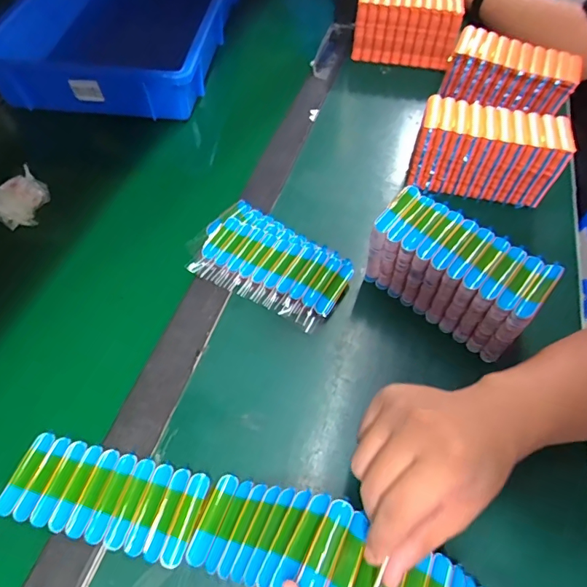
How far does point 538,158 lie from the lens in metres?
0.48

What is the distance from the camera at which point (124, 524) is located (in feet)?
1.11

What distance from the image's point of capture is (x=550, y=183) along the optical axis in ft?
1.66

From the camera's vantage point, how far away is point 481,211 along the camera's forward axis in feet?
1.84

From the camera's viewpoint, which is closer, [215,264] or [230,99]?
[215,264]

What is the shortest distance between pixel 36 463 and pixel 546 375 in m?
0.42

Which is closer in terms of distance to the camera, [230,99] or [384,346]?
[384,346]

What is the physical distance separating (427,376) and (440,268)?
0.11 meters

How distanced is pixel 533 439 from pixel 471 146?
1.016ft

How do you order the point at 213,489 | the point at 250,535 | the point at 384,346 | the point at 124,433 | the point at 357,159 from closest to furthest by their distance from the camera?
the point at 250,535 → the point at 213,489 → the point at 124,433 → the point at 384,346 → the point at 357,159

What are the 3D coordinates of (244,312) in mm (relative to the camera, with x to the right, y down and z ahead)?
(-48, 18, 440)

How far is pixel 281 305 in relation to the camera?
1.453 ft

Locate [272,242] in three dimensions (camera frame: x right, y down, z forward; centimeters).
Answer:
(-2.3, -5.5, 48.6)

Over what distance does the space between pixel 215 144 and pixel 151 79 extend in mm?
149

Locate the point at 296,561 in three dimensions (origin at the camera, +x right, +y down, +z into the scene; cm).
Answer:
(0.2, 15.7, 26.6)

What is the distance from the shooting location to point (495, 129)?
0.53 metres

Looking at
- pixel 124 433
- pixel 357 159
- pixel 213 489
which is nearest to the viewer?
pixel 213 489

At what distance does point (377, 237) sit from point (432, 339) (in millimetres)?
117

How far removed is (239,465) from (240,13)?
81.5cm

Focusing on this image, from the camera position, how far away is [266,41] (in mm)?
803

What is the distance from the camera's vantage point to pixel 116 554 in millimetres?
329

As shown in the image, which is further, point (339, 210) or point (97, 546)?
point (339, 210)

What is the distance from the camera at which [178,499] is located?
1.134ft
